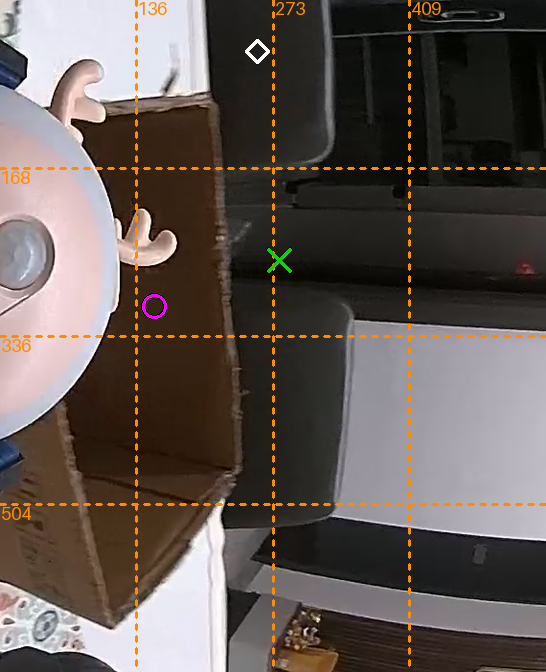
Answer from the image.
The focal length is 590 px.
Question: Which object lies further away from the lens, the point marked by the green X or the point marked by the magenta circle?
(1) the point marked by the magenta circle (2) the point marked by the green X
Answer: (2)

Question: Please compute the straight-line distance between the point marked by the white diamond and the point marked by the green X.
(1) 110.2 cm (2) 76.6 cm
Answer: (1)

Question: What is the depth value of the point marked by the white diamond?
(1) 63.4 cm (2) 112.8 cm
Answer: (1)

